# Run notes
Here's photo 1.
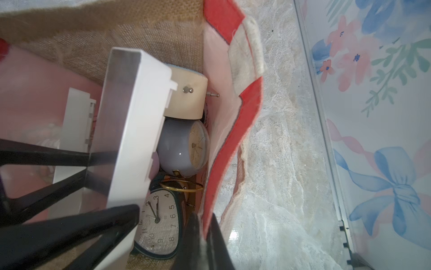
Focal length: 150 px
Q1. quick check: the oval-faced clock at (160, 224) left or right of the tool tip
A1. left

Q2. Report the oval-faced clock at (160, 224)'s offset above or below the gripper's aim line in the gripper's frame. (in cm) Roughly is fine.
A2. down 11 centimeters

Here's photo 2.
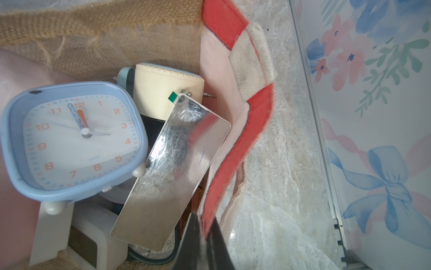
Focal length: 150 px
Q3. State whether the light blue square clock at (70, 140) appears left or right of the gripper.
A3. left

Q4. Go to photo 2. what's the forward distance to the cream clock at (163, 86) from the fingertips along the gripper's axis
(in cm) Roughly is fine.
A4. about 10 centimeters

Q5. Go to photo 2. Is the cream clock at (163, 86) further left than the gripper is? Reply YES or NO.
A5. YES

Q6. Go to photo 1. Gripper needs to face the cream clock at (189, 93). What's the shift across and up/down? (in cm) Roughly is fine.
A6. left 2 centimeters, up 5 centimeters

